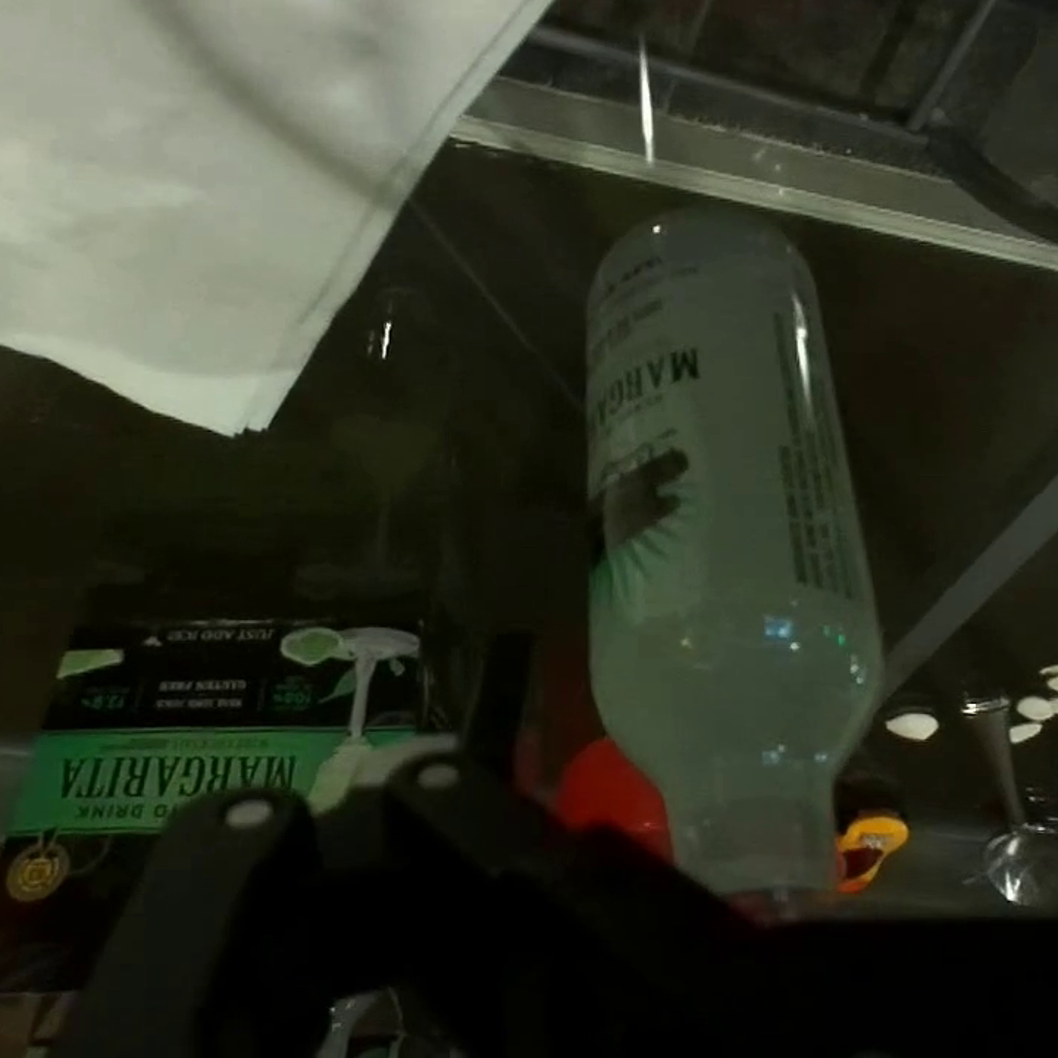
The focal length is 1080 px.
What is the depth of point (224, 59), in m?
0.180
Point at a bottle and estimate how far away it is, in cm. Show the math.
Pixel: (726, 485)
Endpoints: (600, 557), (866, 551)
Size in pixels = sqrt((866 - 600)^2 + (557 - 551)^2) = 266 px
Actual size ≈ 4.4 cm
Distance = focal length * actual size / size in pixels = 1080 * 4.4 / 266 = 17.9 cm
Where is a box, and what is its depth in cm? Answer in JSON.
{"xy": [159, 772], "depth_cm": 30.2}
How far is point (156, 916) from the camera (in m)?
0.094
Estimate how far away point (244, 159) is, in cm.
19.4
